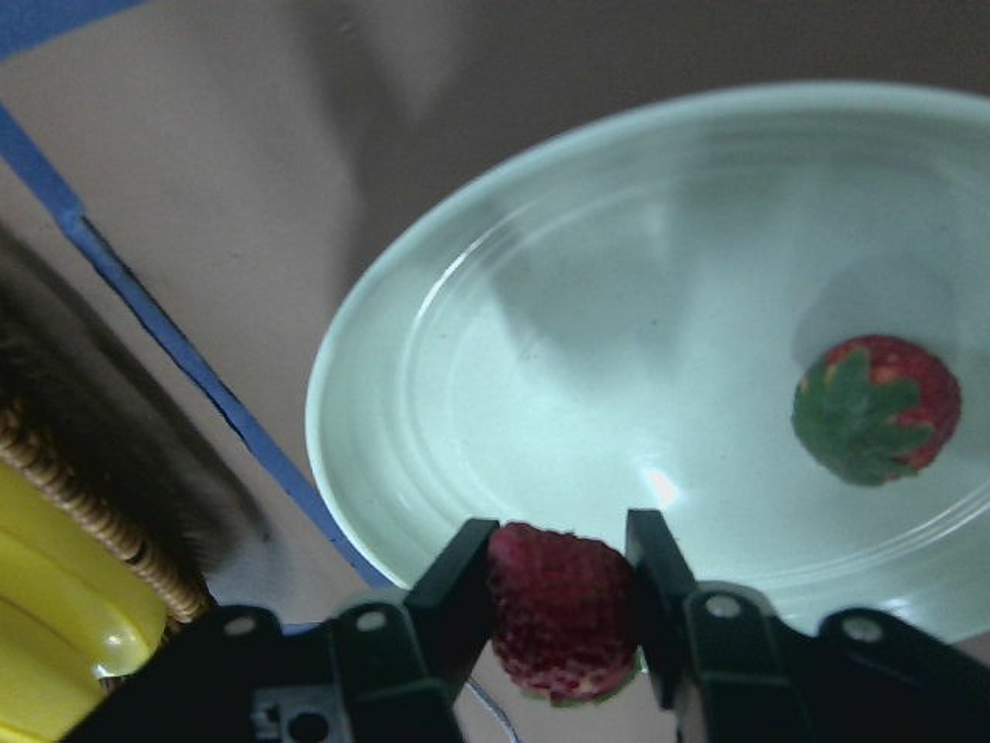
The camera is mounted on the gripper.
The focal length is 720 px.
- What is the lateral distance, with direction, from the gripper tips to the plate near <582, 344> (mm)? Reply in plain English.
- Maybe 5 millimeters right.
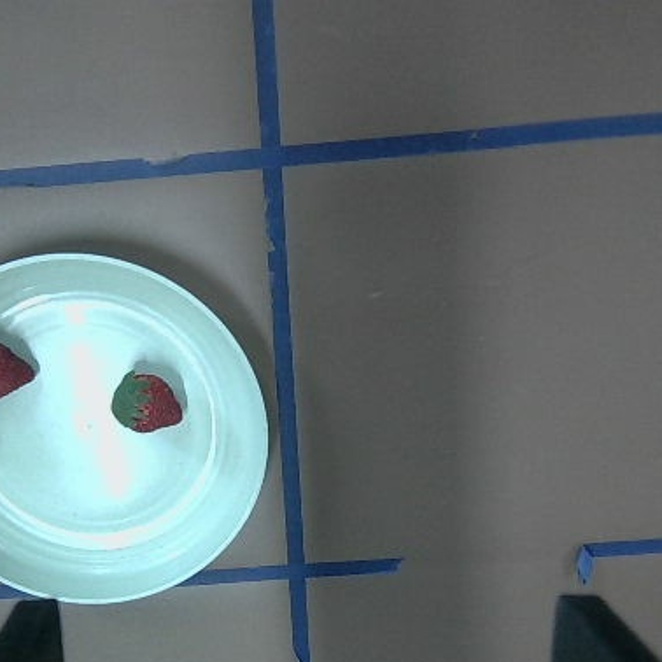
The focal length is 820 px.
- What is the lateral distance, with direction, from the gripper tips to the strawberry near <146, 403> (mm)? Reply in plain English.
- Maybe 69 millimeters left.
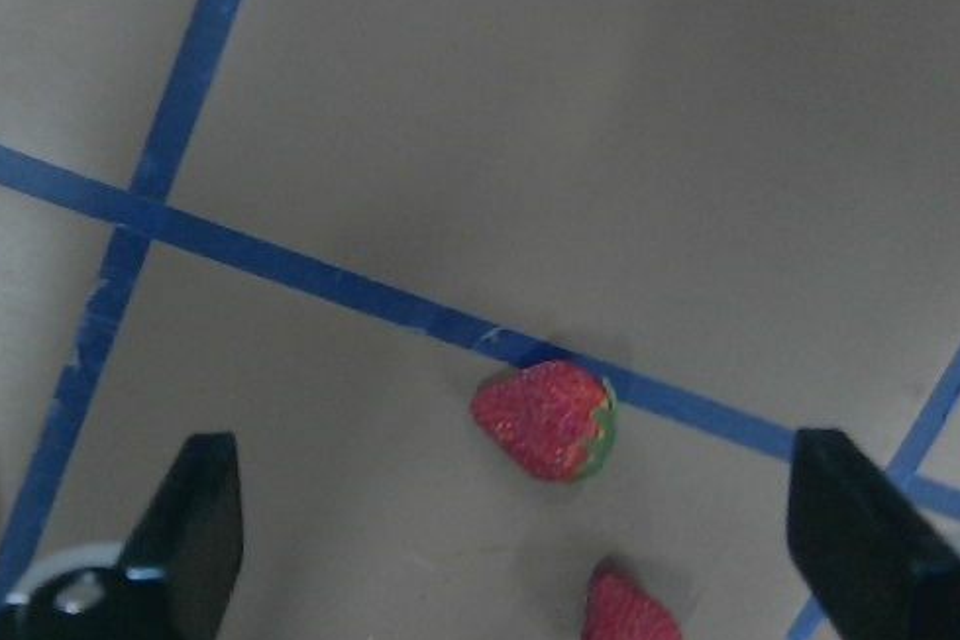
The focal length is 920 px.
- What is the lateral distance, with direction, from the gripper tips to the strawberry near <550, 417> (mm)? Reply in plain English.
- Maybe 14 millimeters right.
